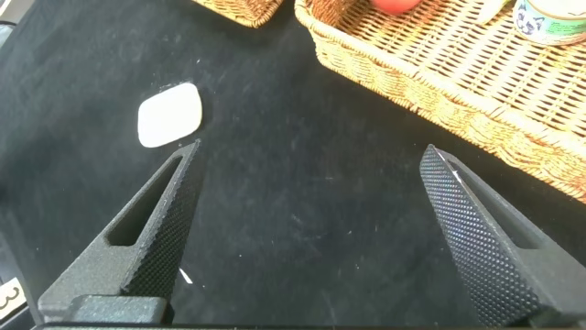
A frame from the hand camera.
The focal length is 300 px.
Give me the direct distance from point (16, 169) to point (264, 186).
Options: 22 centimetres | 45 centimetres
45 centimetres
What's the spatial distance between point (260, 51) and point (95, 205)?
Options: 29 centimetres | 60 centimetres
29 centimetres
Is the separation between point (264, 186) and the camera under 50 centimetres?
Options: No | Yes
Yes
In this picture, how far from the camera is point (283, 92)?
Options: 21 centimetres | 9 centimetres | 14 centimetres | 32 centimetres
32 centimetres
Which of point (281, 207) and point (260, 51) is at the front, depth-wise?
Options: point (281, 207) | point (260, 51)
point (281, 207)
